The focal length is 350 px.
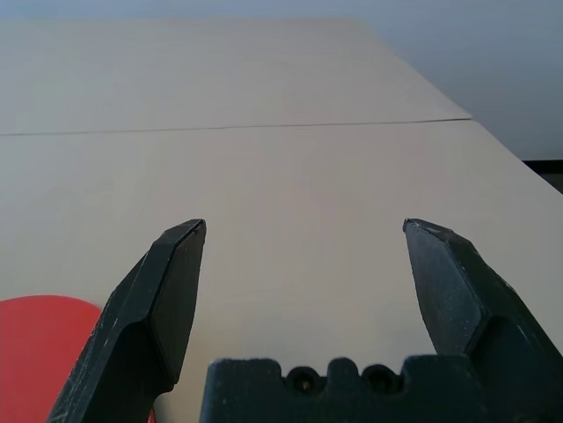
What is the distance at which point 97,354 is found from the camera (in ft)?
0.20

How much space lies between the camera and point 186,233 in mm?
98

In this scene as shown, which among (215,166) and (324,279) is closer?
(324,279)

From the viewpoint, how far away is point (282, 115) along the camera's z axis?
398 mm

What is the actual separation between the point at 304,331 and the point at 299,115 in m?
0.27

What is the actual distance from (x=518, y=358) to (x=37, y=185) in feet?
1.15

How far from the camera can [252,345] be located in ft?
0.60

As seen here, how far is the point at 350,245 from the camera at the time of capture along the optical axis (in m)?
0.24

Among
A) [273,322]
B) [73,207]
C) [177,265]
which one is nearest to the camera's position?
[177,265]

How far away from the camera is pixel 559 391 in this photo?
0.06 m

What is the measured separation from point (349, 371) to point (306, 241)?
0.604ft

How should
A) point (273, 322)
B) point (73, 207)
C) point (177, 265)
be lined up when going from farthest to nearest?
point (73, 207)
point (273, 322)
point (177, 265)

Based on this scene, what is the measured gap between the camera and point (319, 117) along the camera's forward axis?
15.58 inches

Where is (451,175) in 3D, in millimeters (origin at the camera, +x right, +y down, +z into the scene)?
(160, -33, 313)

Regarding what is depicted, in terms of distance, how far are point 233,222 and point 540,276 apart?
0.21m

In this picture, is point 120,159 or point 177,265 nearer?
point 177,265

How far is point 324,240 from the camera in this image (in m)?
0.25

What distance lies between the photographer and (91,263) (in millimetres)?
227

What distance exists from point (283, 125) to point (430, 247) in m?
0.31

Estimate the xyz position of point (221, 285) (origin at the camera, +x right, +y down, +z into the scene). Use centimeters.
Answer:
(-3.4, 4.5, 21.5)

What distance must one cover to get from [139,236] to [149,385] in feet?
0.62

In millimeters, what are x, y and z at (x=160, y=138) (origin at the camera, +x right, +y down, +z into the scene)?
(-124, -78, 368)

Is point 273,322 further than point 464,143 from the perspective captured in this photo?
No
